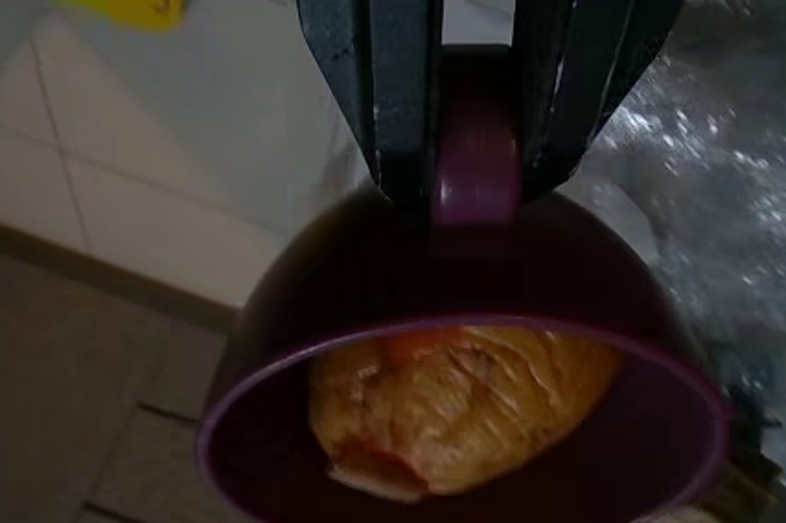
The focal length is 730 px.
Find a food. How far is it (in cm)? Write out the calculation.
Pixel: (424, 415)
Opposite edges: (314, 433), (607, 386)
Span in pixels = √((607 − 314)² + (433 − 386)²) = 297 px
Real span ≈ 5.9 cm
Depth = focal length × real span / span in pixels = 730 × 5.9 / 297 = 14.5 cm
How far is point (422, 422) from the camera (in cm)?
13.7
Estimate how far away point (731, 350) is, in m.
0.687
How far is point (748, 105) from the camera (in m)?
0.616
